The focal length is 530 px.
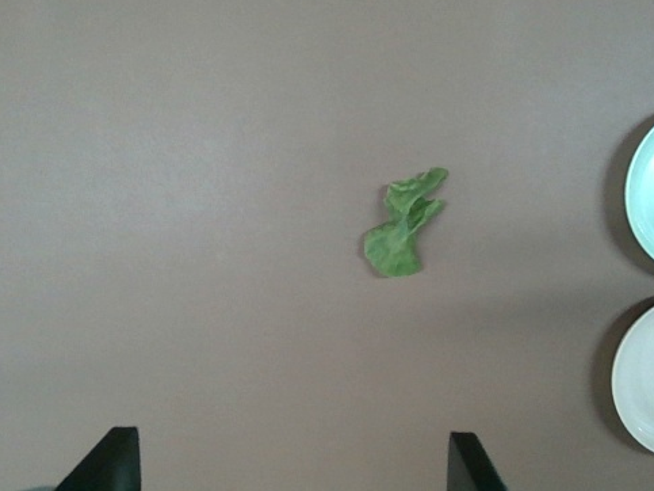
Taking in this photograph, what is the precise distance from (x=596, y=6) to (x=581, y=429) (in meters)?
0.48

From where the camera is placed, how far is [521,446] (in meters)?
0.61

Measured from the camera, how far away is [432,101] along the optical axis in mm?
585

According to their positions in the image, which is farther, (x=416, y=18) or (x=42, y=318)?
(x=42, y=318)

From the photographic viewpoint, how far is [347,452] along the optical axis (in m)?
0.62

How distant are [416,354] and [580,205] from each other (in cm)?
25.0

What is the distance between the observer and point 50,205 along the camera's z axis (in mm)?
606

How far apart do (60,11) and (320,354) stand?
1.591 feet

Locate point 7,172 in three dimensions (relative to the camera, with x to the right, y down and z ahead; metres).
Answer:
(-0.369, -0.084, 0.605)

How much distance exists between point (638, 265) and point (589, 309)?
7.4 cm

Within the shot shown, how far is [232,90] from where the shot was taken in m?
0.59

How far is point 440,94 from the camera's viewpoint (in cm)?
58.4

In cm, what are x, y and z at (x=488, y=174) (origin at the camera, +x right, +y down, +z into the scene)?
(18.1, -7.9, 58.9)

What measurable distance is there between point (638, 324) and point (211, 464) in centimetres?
51.9

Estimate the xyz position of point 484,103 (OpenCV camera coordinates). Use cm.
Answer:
(17.4, -15.6, 58.3)

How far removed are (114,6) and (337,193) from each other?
0.32 meters

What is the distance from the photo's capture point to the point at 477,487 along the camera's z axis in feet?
0.39

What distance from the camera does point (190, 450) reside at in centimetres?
62.6

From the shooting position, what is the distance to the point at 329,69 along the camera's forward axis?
585 mm

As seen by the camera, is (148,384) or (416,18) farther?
(148,384)

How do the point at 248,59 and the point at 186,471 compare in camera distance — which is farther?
the point at 186,471
